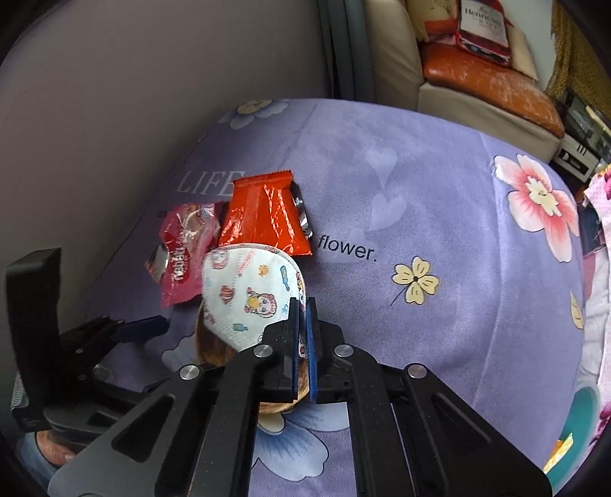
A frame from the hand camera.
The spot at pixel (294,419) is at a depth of 14.0 cm.
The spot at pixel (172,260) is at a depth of 21.5 cm.
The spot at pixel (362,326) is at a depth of 16.5 cm.
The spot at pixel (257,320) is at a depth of 14.6 cm.
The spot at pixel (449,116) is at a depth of 63.6 cm.
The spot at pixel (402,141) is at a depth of 24.1 cm.
